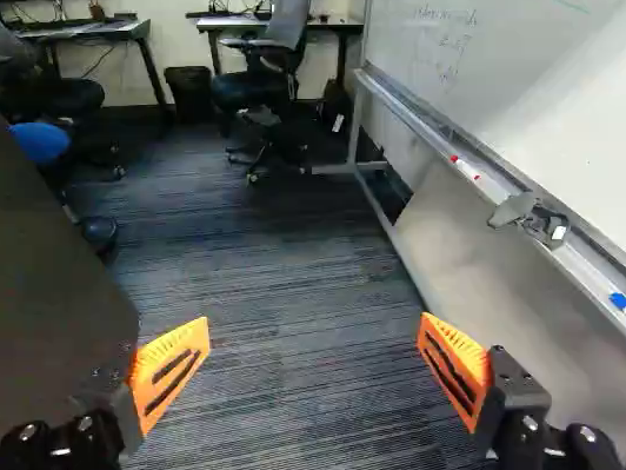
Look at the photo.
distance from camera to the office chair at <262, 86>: 1.72 metres
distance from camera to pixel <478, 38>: 0.78 metres
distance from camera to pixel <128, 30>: 1.90 metres
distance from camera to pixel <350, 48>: 2.60 metres
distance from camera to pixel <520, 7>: 0.65 metres
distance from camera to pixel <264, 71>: 1.90 metres
